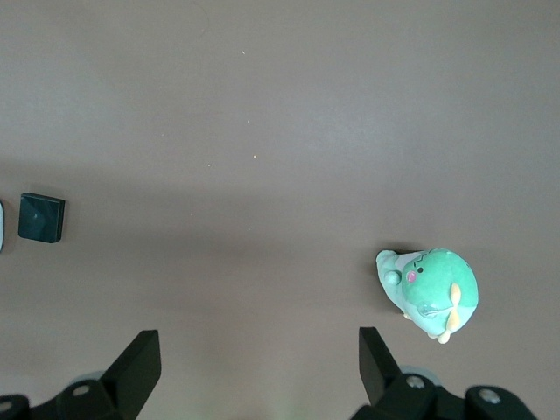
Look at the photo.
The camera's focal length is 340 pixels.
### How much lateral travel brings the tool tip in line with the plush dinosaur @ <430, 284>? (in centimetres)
21.9 cm to the right

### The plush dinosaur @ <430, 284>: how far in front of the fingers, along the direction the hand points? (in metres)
Approx. 0.293 m

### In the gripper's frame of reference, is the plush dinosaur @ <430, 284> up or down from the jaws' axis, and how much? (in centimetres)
7.6 cm down

